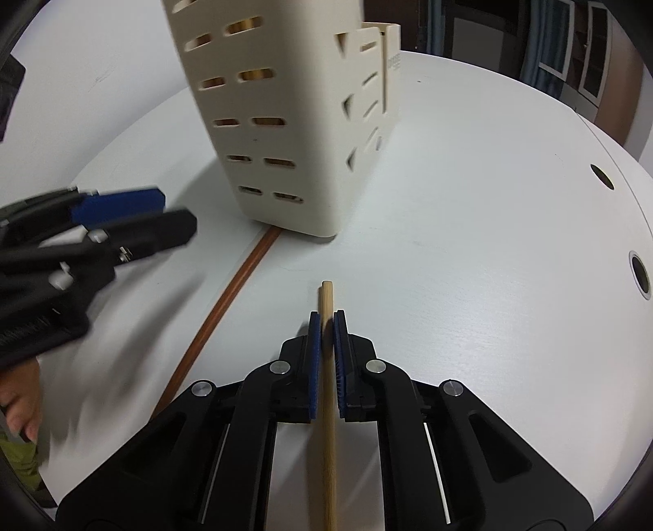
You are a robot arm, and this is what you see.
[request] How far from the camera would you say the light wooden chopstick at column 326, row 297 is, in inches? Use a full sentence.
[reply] From where the picture was taken, the light wooden chopstick at column 326, row 297 is about 4.9 inches away.
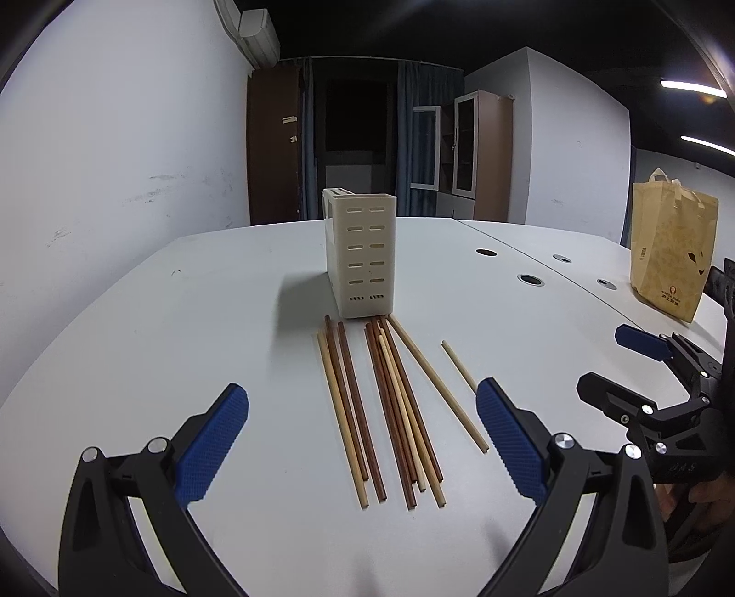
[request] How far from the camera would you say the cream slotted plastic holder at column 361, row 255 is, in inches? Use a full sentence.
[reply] From where the picture was taken, the cream slotted plastic holder at column 361, row 255 is about 13.1 inches away.
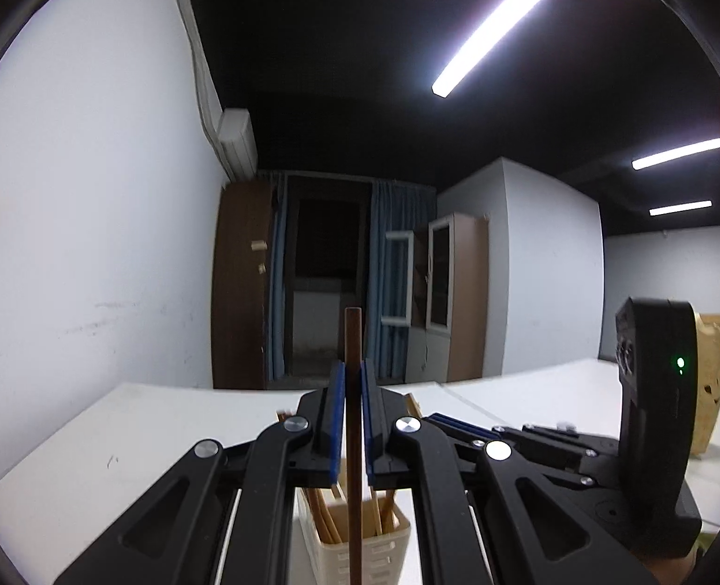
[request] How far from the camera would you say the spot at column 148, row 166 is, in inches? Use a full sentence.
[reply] From where the picture was taken, the spot at column 148, row 166 is about 33.8 inches away.
